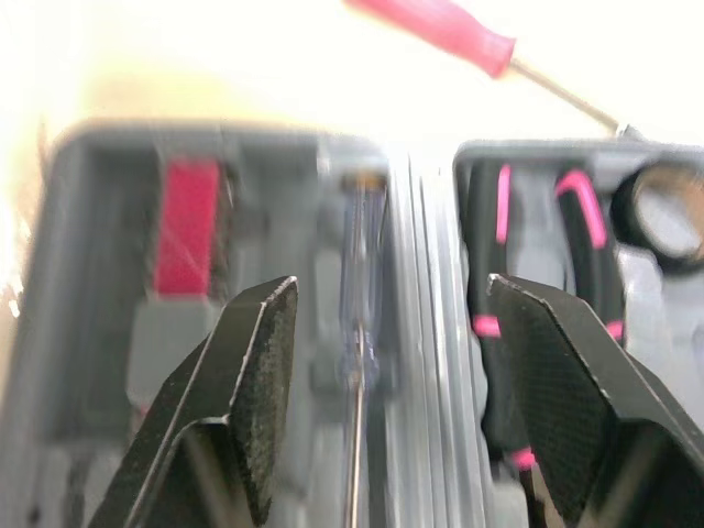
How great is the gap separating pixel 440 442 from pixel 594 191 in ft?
0.328

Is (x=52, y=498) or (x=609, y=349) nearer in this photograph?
(x=609, y=349)

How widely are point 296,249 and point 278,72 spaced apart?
0.086 metres

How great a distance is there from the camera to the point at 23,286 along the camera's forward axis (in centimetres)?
12.3

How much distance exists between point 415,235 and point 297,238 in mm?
41

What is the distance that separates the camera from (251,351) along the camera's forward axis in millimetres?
66

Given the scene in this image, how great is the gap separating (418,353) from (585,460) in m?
0.067

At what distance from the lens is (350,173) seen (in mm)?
145

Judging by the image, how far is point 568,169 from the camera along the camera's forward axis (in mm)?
153

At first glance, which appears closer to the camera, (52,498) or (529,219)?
(52,498)

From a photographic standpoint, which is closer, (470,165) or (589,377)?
(589,377)

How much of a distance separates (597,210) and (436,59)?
0.097 m

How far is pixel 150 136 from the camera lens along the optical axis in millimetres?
135

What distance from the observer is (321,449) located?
128mm

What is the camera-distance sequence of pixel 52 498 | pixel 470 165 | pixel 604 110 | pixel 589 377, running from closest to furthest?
1. pixel 589 377
2. pixel 52 498
3. pixel 470 165
4. pixel 604 110

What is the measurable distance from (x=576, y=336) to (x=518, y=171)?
100 mm

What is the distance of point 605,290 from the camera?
139mm

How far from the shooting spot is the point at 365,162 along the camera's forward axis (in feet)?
0.472

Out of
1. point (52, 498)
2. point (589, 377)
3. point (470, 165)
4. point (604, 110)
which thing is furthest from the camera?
point (604, 110)

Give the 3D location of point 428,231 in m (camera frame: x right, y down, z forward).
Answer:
(0.025, -0.011, 0.140)

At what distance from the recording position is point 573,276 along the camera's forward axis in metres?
0.149

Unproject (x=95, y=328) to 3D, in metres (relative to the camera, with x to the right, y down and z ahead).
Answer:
(-0.081, 0.020, 0.135)

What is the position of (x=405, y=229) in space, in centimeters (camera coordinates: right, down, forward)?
(1.7, -1.1, 14.0)
